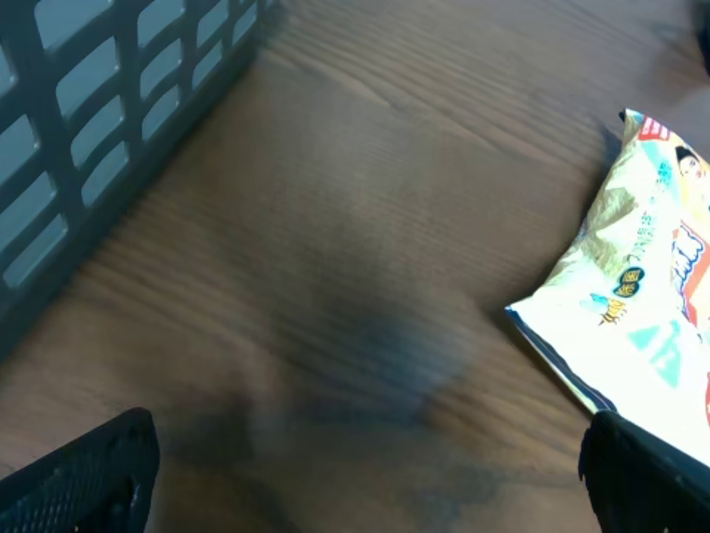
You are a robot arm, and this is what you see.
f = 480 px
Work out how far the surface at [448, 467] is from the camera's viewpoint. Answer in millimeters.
195 mm
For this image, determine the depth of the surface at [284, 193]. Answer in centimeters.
24.3 cm
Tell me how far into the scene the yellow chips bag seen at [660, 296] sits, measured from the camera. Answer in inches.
8.1 in
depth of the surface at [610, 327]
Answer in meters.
0.199 m
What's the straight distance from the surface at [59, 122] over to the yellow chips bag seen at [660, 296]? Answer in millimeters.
234 mm
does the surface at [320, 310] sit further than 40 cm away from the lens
no
